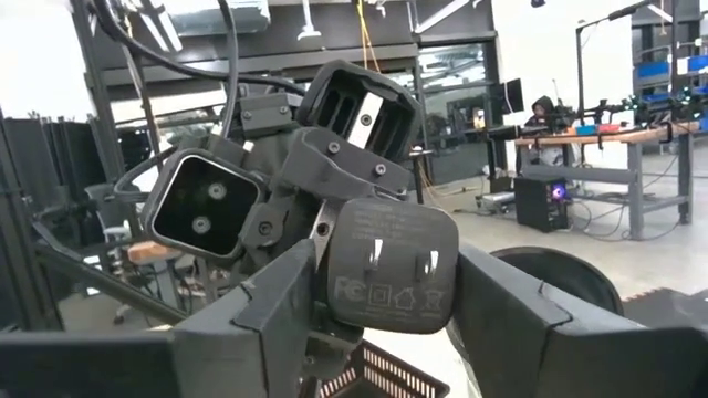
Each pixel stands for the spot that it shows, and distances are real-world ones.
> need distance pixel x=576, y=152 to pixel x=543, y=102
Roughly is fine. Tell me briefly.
As the crow flies, pixel x=576, y=152 to pixel x=543, y=102 is 0.6 m.
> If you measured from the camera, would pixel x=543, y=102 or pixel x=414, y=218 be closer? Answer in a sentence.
Checking pixel x=543, y=102 against pixel x=414, y=218, the one with less depth is pixel x=414, y=218.
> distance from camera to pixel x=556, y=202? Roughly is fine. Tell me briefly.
Pixel x=556, y=202 appears at a camera distance of 3.2 m.
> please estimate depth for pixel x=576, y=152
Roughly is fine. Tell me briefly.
Pixel x=576, y=152 has a depth from the camera of 3.7 m.
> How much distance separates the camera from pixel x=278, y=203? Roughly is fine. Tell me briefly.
Looking through the camera, pixel x=278, y=203 is about 0.2 m away.
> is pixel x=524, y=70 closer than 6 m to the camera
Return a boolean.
True
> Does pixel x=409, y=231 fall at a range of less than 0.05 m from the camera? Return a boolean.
False
